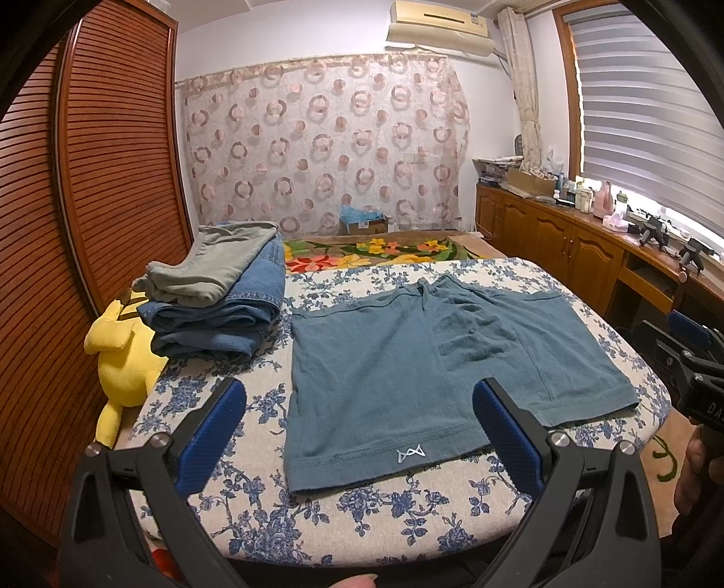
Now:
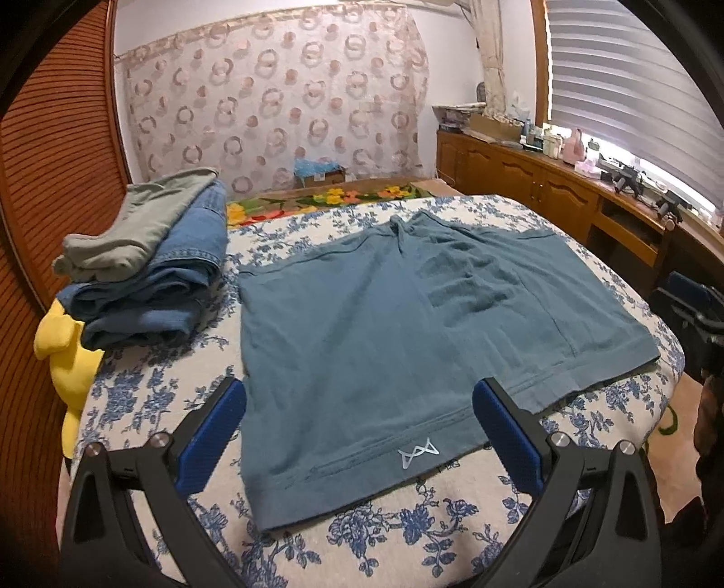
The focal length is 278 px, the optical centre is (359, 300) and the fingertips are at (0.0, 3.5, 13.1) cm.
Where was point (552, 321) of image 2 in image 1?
[537, 372]
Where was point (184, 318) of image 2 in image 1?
[249, 344]
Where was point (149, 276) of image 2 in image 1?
[224, 308]
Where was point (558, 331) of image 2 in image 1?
[541, 380]
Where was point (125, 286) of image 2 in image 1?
[202, 313]
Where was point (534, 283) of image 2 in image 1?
[529, 340]
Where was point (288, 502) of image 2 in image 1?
[314, 476]
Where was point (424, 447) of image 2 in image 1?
[415, 450]
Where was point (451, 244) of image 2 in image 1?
[463, 306]
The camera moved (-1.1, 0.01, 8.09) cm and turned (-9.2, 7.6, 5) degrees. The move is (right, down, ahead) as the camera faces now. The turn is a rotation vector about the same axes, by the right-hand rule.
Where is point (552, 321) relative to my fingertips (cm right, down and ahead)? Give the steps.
Same point in image 1: (537, 372)
Lens distortion: large, but it has little effect on this depth
Without the rotation = (537, 372) rotated by (9.2, -7.6, -5) degrees = (489, 310)
Disparity in x = 489 − 552 = -63 px
Pixels from centre = 489 − 359 = 130 px
Depth = (focal length × move right − pixels from centre × move ahead) / disparity = (278 × (-1.1) − 130 × 8.09) / (-63) = (-305.8 − 1051.7) / (-63) = -1357.5 / (-63) = 21.5 cm
Right of the camera ≈ 18.1 cm
Down from the camera ≈ 2.0 cm
From the fingertips = (right, down, depth) − fingertips = (18.1, 2.0, 21.5) − (0.0, 3.5, 13.1) = (18.1, -1.5, 8.4) cm
Between the fingers? no
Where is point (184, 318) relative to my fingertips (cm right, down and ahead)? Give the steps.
Same point in image 1: (249, 344)
Lens distortion: too large to triangulate
Depth by eye ≈ 21.4 cm
Right of the camera ≈ -15.7 cm
Down from the camera ≈ 1.6 cm
From the fingertips = (right, down, depth) − fingertips = (-15.7, 1.6, 21.4) − (0.0, 3.5, 13.1) = (-15.7, -1.9, 8.3) cm
Between the fingers? no
